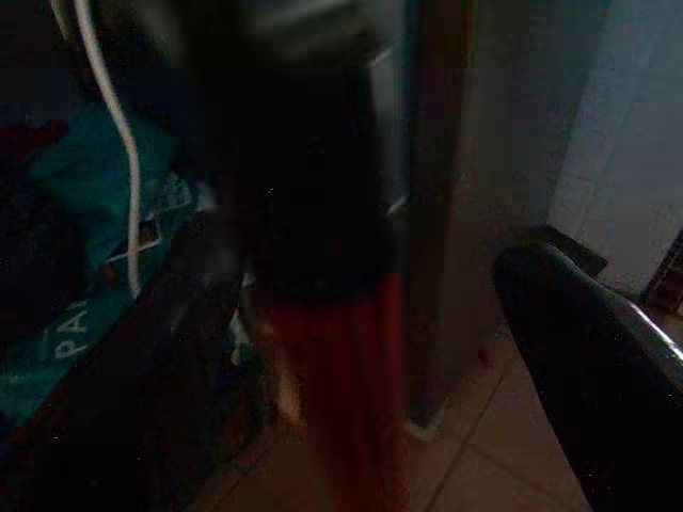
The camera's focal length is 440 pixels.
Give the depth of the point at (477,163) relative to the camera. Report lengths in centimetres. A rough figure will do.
45 cm.
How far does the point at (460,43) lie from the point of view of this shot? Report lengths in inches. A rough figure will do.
13 in.
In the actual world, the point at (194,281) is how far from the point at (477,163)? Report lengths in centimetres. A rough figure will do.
43 cm.
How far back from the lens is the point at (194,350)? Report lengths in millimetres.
69 mm.
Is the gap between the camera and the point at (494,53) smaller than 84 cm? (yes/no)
Yes.
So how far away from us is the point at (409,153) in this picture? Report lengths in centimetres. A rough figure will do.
42 cm.
